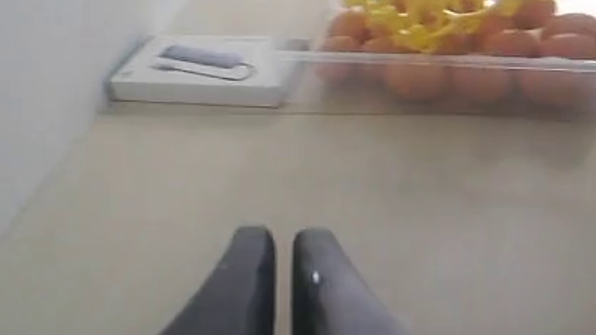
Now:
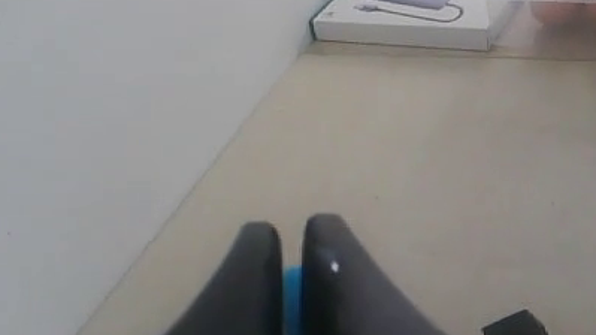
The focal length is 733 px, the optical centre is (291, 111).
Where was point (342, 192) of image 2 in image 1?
[139, 256]
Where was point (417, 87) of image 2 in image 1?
[213, 145]
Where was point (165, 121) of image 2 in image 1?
out of view
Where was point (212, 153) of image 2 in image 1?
[1, 225]
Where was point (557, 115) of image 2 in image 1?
[339, 167]
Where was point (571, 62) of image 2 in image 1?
[351, 115]
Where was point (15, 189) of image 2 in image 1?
out of view
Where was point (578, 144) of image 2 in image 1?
[357, 193]
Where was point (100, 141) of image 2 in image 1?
out of view
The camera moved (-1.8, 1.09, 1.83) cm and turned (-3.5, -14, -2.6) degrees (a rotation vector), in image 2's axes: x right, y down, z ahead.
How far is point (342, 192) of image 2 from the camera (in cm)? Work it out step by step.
Same point in image 1: (139, 256)
Lens distortion: small
Corrected for the turn = (139, 256) rotated by (3.5, 14, 2.6) degrees = (316, 204)
Parallax in x = 316 - 342 = -26 px
Pixels from centre = 316 - 291 = 25 px
Depth = (focal length · move right - pixels from centre · move ahead) / parallax = (733 · (-1.8) - 25 · 1.83) / (-26) = (-1319.4 - 45.75) / (-26) = -1365.15 / (-26) = 52.5 cm
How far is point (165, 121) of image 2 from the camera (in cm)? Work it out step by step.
Same point in image 1: out of view, so can't triangulate
Depth ≈ 52.3 cm
